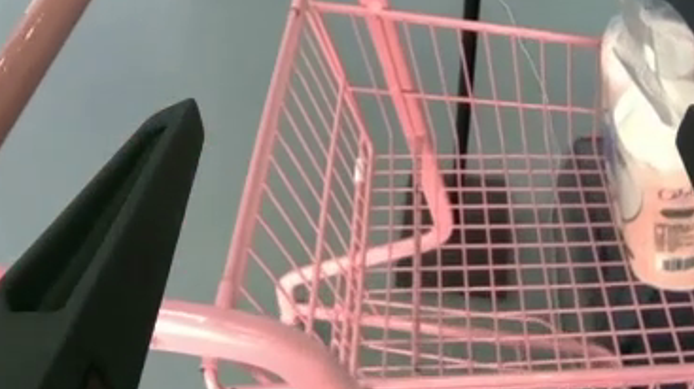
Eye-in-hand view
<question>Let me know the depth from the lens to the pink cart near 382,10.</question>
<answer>23in</answer>
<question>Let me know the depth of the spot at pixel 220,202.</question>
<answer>56in</answer>
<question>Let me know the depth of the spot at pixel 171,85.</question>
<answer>65in</answer>
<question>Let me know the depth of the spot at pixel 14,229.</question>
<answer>56in</answer>
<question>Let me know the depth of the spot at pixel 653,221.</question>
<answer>19in</answer>
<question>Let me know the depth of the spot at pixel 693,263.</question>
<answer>20in</answer>
